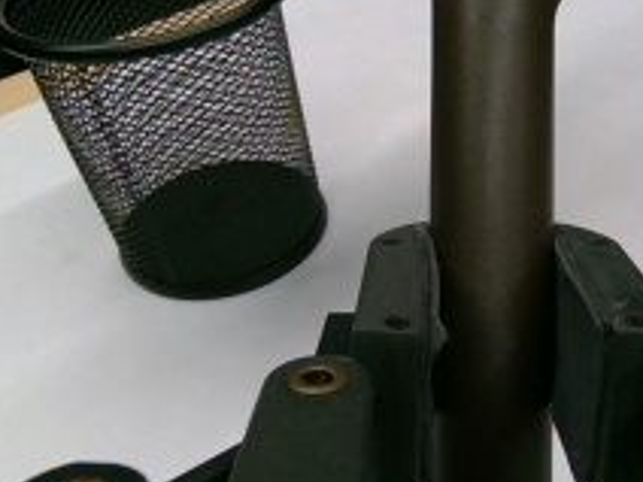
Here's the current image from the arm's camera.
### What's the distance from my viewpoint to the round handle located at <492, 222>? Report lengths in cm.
8.8 cm

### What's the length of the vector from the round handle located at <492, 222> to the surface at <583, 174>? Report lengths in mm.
210 mm

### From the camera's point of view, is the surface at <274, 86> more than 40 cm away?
nope

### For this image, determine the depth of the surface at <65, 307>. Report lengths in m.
0.264 m

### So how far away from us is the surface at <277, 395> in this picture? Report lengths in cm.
7.3 cm

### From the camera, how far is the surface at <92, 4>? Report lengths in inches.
9.6 in

